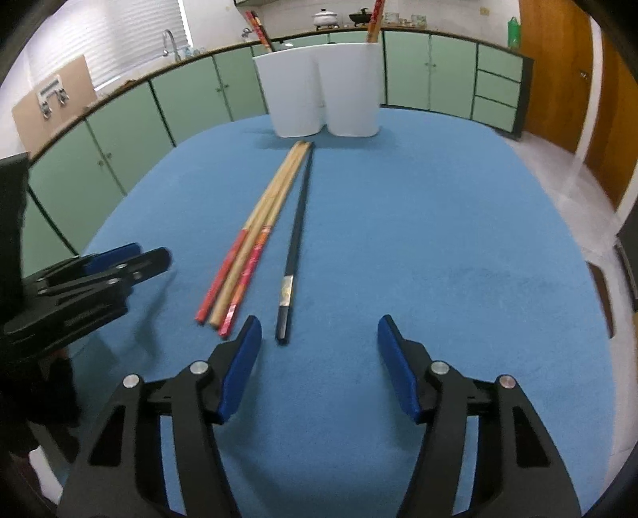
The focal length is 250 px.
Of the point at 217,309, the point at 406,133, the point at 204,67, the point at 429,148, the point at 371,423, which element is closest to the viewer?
the point at 371,423

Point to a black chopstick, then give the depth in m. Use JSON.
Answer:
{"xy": [295, 239], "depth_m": 0.172}

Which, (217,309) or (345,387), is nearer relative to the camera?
(345,387)

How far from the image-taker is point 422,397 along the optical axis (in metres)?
0.064

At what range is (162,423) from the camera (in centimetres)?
9.8

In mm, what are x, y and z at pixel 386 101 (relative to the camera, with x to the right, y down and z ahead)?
(569, -1355, 1700)

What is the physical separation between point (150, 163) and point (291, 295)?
4.845ft

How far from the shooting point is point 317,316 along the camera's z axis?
0.137 m

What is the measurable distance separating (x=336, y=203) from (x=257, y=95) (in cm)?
199.5

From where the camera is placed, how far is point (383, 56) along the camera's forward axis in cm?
137.8

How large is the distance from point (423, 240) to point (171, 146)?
5.131 ft

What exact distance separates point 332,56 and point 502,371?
0.308 m

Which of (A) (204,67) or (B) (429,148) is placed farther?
(A) (204,67)

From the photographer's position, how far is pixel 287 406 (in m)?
0.106

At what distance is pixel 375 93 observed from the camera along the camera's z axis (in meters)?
0.228

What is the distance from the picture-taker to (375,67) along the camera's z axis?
0.658ft

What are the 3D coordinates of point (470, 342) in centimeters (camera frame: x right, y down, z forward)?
(8.4, 4.5, 11.2)

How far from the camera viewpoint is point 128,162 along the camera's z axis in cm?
96.0
